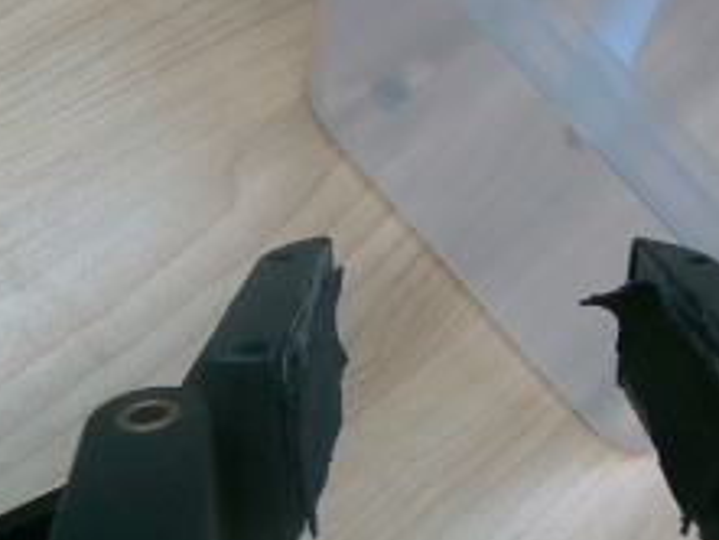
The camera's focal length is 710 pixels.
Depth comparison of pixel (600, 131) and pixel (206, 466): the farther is pixel (600, 131).
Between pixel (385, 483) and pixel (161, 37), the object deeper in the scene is pixel (161, 37).
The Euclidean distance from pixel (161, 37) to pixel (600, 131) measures 157 millimeters.
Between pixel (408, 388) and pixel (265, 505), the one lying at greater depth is pixel (408, 388).
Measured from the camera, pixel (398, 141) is 204 millimeters away.
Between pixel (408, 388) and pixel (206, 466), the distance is 143 millimeters.
